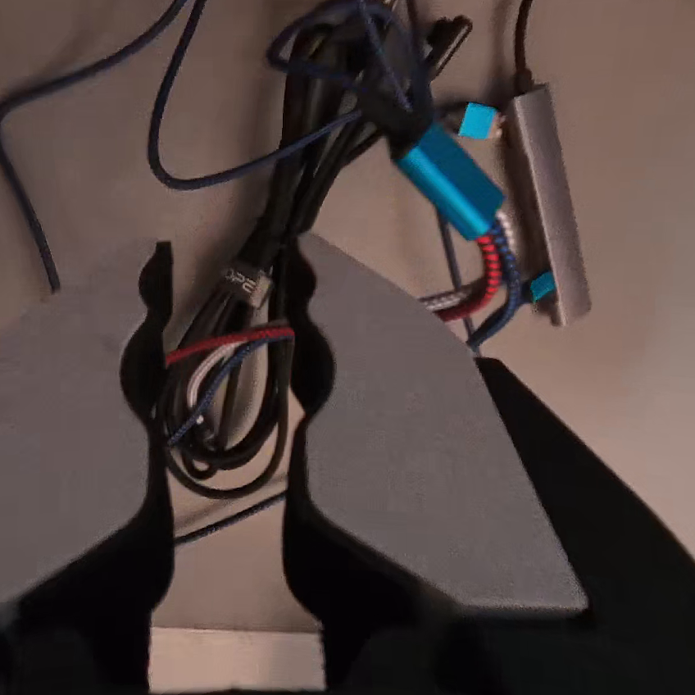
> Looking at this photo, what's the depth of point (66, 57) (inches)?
8.6 inches
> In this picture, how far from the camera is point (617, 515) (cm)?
8.0 centimeters
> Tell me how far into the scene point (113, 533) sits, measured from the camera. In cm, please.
6.9 centimeters
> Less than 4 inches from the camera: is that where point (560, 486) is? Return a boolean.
true
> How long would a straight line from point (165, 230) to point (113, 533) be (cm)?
19.7 centimeters
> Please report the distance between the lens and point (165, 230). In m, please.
0.248 meters
